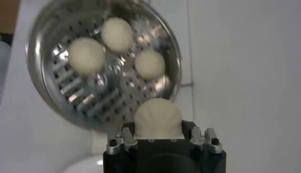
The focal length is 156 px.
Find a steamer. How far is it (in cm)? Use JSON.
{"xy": [101, 61], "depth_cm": 33.1}
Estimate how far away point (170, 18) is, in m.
0.645
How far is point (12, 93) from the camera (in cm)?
40.6
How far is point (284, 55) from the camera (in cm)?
35.2
